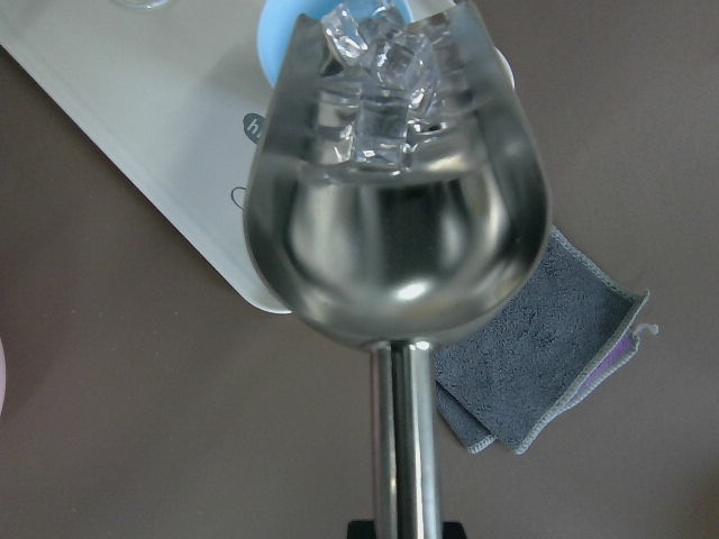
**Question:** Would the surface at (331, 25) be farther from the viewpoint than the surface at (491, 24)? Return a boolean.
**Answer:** False

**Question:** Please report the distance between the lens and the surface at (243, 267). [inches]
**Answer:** Approximately 13.1 inches

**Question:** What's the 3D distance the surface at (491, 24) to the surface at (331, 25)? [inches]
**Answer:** Approximately 8.3 inches

